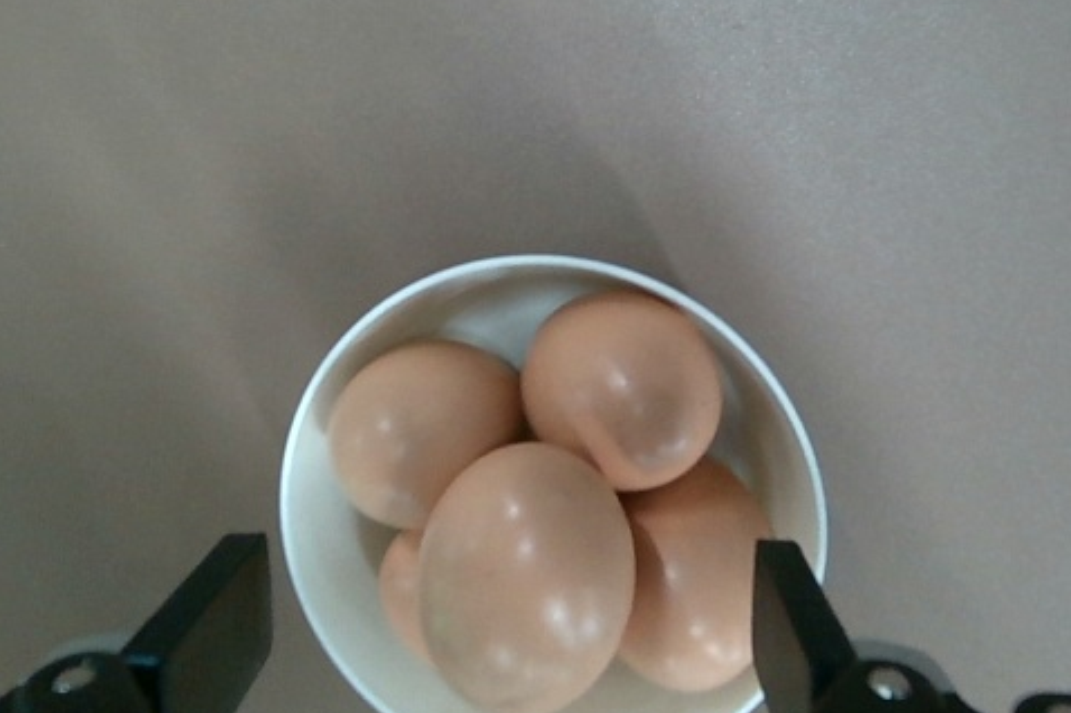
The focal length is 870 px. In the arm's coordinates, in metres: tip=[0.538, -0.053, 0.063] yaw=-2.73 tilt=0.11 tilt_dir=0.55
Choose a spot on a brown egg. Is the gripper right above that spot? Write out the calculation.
Brown egg: pixel (529, 561)
Going straight down, the gripper lands at: (519, 561)
Error right in the image ≈ 0.003 m
Error up in the image ≈ 0.002 m
Image right, in the arm's axes = (cos(yaw), sin(yaw)) = (cos(-2.73), sin(-2.73)) = (-0.916, -0.400)
Image up, in the arm's axes = (-sin(yaw), cos(yaw)) = (0.400, -0.916)
Move = error right × image right + error up × image up = 0.003 × (-0.916, -0.400) + 0.002 × (0.400, -0.916) = (-0.002, -0.003) m
New position = tip + move = (0.538, -0.053) + (-0.002, -0.003) = (0.536, -0.056) m
Distance to move = √((-0.002)² + (-0.003)²) = 0.004 m
Lined up (within 0.02 m)? 0.004 < 0.02, so yes
